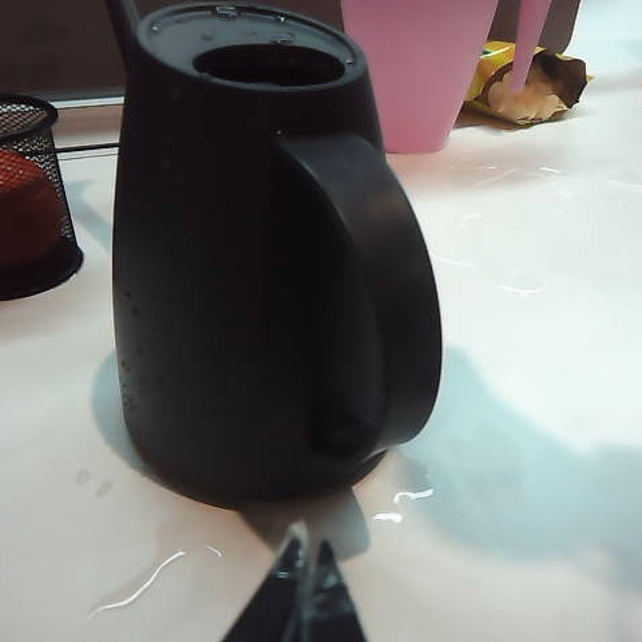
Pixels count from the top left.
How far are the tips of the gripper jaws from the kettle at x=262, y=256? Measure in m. 0.120 m.
